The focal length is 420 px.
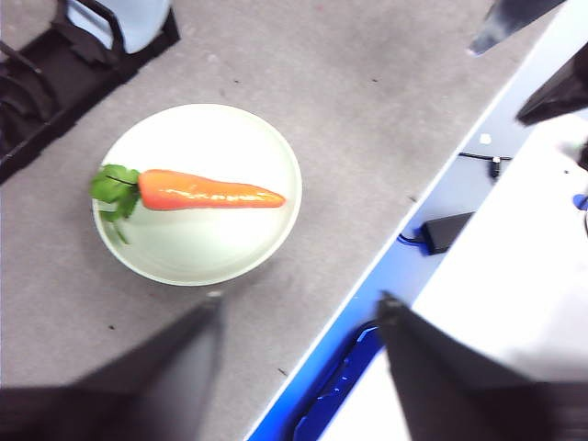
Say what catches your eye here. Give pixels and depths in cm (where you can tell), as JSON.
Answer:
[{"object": "blue strip", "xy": [330, 386]}, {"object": "green plate", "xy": [197, 239], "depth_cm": 41.3}, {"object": "carrot", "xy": [210, 192], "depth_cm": 40.8}]

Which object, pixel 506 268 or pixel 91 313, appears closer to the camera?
pixel 91 313

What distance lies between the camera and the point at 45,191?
16.84 inches

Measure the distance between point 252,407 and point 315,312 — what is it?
0.10 m

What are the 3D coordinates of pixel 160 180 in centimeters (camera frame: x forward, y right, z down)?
(40.0, -13.4, -3.9)

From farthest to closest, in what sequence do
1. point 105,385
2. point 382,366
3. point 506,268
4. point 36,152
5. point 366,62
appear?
point 366,62, point 36,152, point 506,268, point 382,366, point 105,385

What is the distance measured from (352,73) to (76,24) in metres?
0.32

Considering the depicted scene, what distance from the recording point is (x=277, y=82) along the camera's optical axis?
0.49 m

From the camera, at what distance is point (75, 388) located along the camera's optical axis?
76 mm

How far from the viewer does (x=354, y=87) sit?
49.5 centimetres

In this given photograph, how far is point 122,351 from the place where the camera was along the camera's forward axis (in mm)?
371

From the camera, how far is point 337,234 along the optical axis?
1.387 feet

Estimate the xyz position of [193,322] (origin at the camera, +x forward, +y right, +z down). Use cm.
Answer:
(10.6, -2.7, 2.6)

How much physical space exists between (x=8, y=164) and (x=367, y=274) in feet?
1.24

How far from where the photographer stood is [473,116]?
48.6 cm

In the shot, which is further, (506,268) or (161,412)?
(506,268)

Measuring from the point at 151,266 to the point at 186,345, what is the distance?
1.074 feet

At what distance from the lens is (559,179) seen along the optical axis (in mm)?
455
